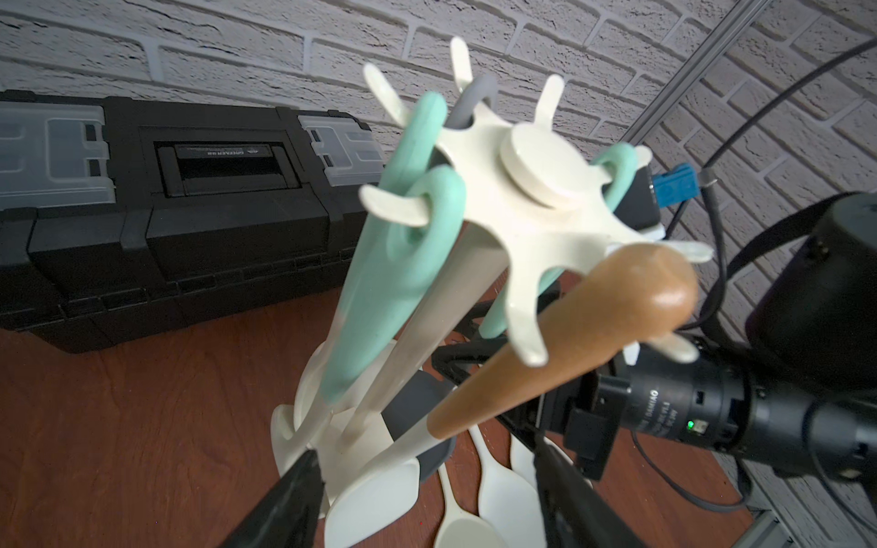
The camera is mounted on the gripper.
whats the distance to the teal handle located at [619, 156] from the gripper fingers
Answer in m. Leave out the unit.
0.107
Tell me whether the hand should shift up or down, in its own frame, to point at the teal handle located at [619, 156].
up
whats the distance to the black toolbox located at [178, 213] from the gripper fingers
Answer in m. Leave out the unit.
0.326
